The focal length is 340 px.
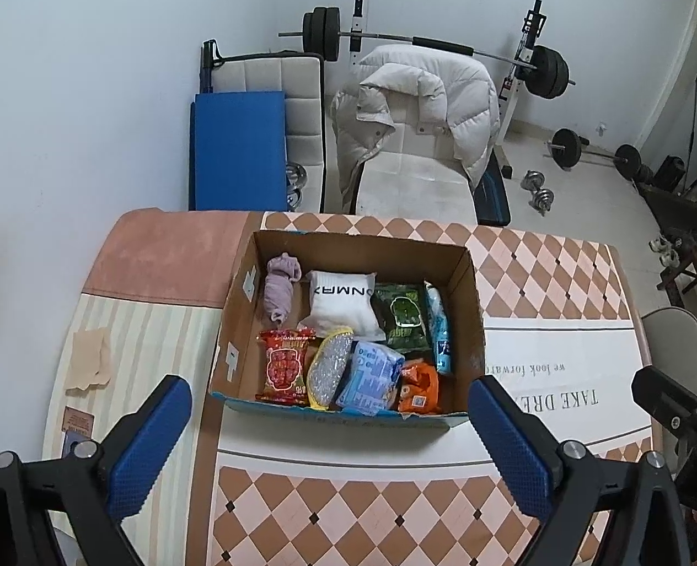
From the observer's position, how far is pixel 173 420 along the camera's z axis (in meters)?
0.096

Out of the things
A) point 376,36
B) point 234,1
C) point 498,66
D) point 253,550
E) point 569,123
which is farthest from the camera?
point 569,123

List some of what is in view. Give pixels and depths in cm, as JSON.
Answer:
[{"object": "blue mat", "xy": [237, 147], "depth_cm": 94.5}, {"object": "orange packet", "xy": [418, 387], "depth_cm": 45.7}, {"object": "red snack bag", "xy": [285, 365], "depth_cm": 45.6}, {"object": "rolled lilac sock", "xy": [280, 291], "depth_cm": 50.7}, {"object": "open cardboard box", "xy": [470, 313], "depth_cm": 46.5}, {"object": "paper scrap", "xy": [90, 360], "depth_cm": 46.2}]

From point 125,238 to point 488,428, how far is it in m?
0.739

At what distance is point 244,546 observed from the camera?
1.157 feet

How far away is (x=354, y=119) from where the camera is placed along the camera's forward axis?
1.118 meters

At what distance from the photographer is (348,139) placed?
1.203 meters

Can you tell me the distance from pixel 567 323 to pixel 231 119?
1.051 metres

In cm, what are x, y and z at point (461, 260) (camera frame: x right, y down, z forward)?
(17.8, -3.5, 51.3)

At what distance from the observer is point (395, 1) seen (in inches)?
56.62

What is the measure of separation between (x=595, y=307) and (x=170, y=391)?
2.513ft

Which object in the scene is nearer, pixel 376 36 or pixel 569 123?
pixel 376 36

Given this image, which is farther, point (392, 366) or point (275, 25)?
point (275, 25)

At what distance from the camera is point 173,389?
0.099m

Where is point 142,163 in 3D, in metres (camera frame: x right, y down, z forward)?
(-0.513, -0.299, 0.695)

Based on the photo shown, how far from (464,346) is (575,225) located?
1.795 m

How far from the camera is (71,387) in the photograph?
431mm

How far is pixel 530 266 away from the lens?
0.626 m
